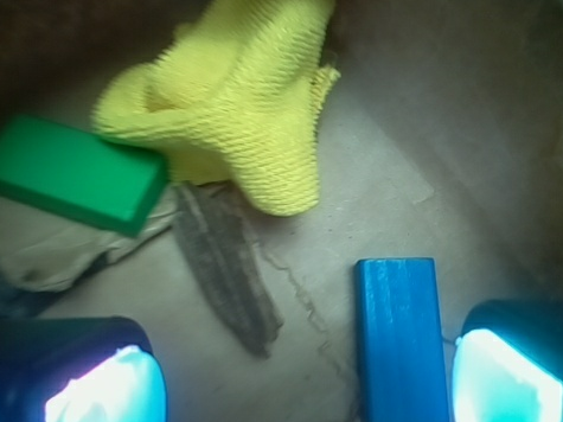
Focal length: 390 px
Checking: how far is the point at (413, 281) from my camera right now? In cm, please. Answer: 15 cm
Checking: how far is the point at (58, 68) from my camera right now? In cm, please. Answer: 16 cm
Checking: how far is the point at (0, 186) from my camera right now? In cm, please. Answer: 14 cm
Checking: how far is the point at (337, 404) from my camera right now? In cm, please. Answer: 15 cm
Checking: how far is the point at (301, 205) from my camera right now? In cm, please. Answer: 12 cm
